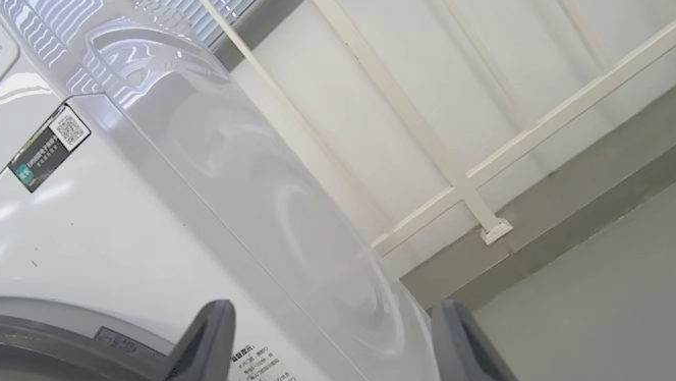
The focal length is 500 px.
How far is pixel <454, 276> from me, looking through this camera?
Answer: I'd estimate 116.3 centimetres.
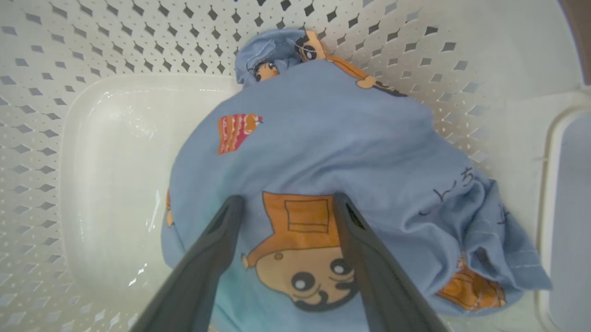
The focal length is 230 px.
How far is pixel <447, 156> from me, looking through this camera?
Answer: I'd estimate 10.2 centimetres.
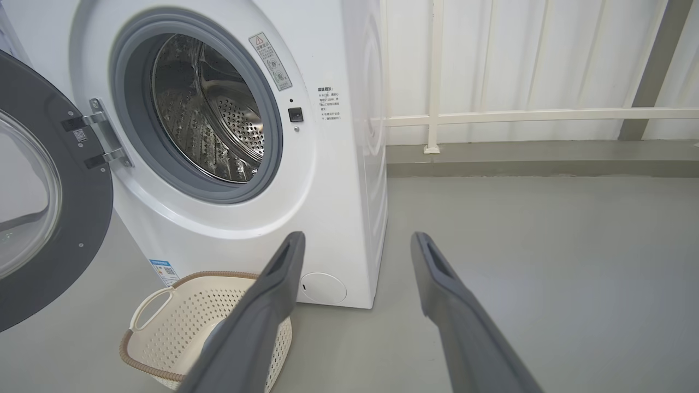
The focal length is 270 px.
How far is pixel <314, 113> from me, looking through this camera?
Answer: I'd estimate 40.2 centimetres.
